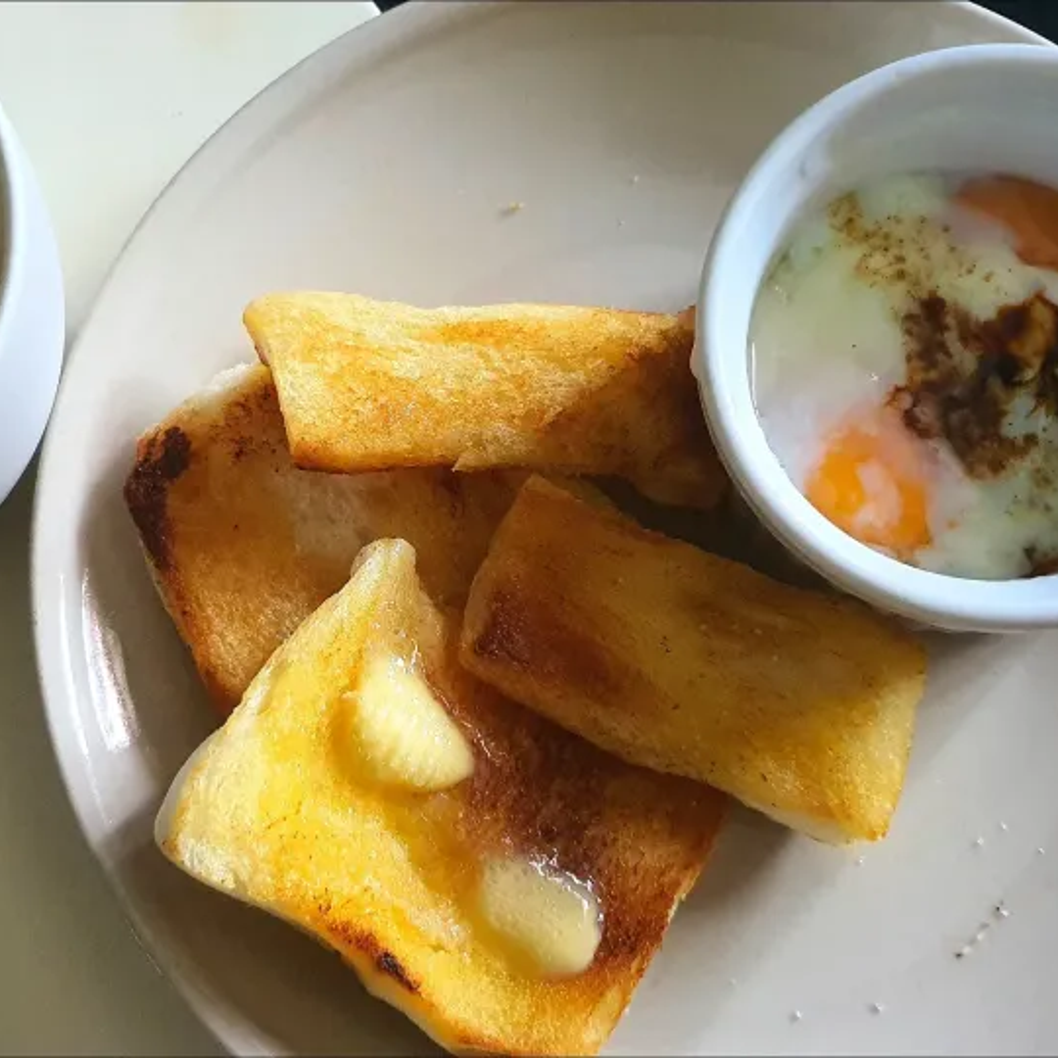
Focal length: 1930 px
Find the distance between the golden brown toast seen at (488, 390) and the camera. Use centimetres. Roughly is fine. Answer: 33 cm
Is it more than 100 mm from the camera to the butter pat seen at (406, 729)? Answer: yes
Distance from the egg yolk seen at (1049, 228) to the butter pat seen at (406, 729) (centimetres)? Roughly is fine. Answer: 14 cm
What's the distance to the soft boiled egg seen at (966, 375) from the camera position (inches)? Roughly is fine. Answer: 12 in
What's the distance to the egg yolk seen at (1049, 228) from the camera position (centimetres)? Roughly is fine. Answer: 32 cm
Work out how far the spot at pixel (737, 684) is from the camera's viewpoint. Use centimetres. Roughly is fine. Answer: 32 cm
